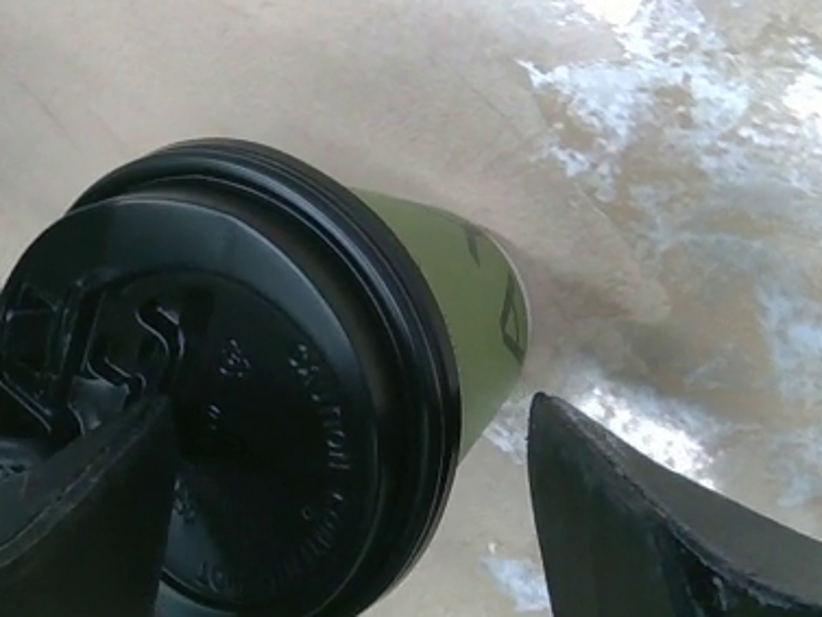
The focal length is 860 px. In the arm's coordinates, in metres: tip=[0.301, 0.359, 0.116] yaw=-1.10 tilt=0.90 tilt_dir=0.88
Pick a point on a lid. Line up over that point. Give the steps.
Lid: pixel (219, 277)
Where the gripper would land: (351, 415)
Offset right in the picture ≈ -0.013 m
Offset up in the picture ≈ 0.025 m
Picture right, in the arm's axes = (cos(yaw), sin(yaw)) = (cos(-1.10), sin(-1.10)) = (0.454, -0.891)
Picture up, in the arm's axes = (-sin(yaw), cos(yaw)) = (0.891, 0.454)
Move = offset right × picture right + offset up × picture up = -0.013 × (0.454, -0.891) + 0.025 × (0.891, 0.454) = (0.016, 0.023) m
New position = tip + move = (0.301, 0.359) + (0.016, 0.023) = (0.317, 0.382) m
Length of the move = √(0.016² + 0.023²) = 0.028 m
Lined up to begin with (within 0.02 m)? 0.028 ≥ 0.02, so no
